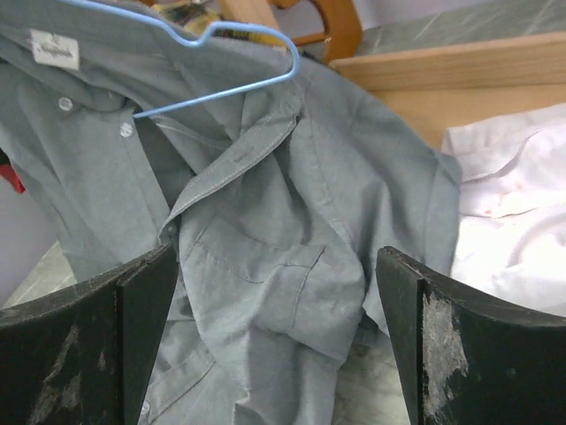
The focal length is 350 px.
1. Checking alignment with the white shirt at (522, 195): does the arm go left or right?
Hmm, right.
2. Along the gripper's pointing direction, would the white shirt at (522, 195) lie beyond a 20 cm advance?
nope
